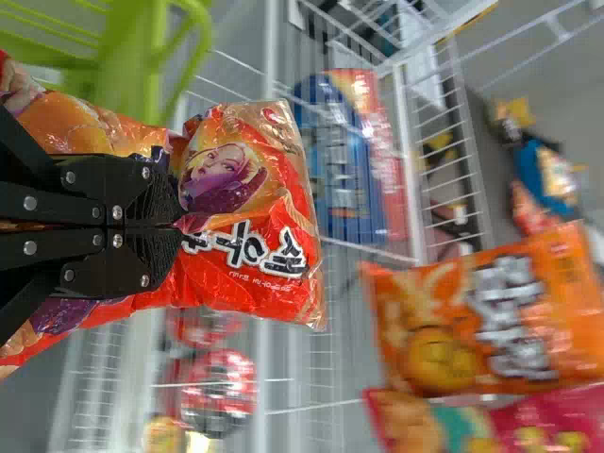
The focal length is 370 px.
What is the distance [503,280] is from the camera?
0.353 m

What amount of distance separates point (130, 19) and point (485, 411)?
1.790ft

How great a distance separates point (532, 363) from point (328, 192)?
305mm

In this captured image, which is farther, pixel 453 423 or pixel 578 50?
pixel 578 50

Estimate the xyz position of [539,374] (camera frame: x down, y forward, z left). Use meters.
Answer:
(0.135, 0.332, -0.210)

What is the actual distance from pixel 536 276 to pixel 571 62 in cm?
153.3

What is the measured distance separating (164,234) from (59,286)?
2.27 inches

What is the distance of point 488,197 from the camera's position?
3.879 feet

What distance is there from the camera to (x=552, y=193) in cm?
134.9

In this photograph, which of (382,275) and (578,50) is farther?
(578,50)

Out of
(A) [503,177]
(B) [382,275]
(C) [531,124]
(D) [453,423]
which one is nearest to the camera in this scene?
(D) [453,423]

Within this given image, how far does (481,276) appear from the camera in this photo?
1.191 ft

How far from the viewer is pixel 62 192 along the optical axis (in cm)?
11.1

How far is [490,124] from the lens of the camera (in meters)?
1.368

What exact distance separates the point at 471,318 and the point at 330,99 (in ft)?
1.152

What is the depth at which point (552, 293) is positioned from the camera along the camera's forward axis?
13.21 inches

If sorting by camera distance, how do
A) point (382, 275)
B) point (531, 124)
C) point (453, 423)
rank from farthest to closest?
point (531, 124), point (382, 275), point (453, 423)

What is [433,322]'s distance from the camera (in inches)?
14.56

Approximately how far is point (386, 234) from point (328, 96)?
21.6 cm

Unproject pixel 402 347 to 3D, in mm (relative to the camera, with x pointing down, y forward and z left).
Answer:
(127, 381, -99)

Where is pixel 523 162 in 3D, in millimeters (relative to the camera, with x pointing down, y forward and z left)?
(-236, 1411, -829)

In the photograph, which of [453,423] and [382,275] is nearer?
[453,423]

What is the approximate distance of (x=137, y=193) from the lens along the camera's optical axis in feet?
0.470
